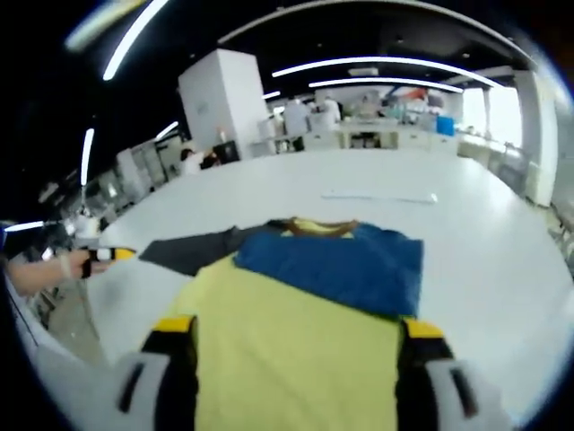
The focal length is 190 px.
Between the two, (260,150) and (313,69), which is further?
(313,69)

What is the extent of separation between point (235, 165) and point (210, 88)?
2173mm

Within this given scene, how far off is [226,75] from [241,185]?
2.58 meters

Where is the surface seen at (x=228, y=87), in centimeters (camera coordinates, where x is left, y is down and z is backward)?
(96.6, -210.3, -203.0)

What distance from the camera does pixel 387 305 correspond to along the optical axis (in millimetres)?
189

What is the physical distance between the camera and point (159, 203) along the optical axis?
2.841 ft

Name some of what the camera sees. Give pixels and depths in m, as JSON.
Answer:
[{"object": "white pillar", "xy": [224, 103], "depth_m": 2.137}, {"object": "thin pale strip", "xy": [377, 196], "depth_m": 0.419}]

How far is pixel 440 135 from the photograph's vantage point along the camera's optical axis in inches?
57.90

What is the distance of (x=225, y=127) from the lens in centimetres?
235.9

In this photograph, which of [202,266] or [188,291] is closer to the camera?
[188,291]

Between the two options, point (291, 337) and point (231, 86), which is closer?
point (291, 337)

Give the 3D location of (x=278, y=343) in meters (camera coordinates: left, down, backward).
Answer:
(0.018, 0.125, -0.185)

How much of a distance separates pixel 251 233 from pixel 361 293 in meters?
0.25

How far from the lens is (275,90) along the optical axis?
14.837ft

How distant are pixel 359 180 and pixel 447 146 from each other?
204.3 centimetres

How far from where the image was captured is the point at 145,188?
4.03 meters

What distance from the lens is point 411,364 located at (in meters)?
0.06

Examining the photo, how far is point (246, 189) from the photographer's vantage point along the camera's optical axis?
63.6 centimetres
